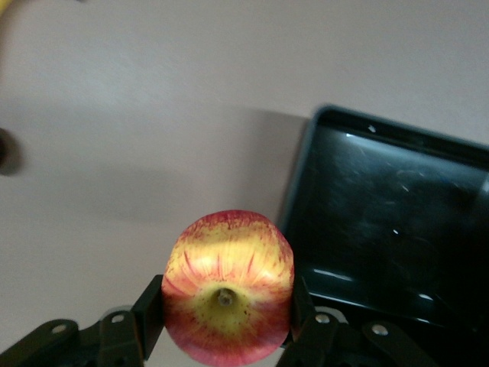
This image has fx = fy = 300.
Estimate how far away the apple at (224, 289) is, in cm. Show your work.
Physical size: about 6.1 cm
Edge pixels: (161, 289), (292, 289)
Size in the image = 292 - 161 = 131 px
Depth = focal length * physical size / size in the image = 300 * 6.1 / 131 = 14.0 cm
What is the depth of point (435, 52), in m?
0.329
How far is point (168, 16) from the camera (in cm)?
33.5
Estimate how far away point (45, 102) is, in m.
0.361
